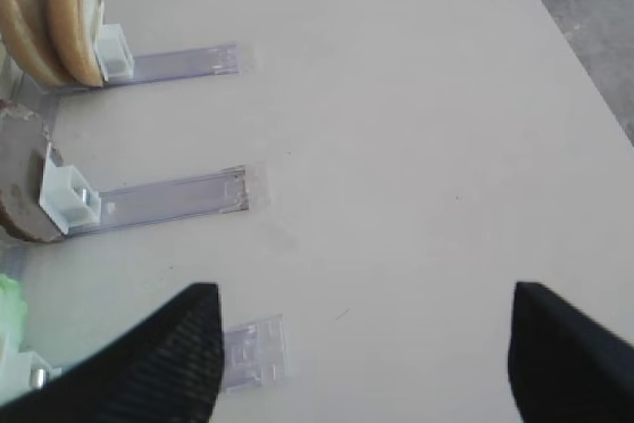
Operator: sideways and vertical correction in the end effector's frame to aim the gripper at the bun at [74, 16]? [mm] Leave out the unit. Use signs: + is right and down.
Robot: [-210, -45]
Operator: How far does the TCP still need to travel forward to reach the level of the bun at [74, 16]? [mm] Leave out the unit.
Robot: 325
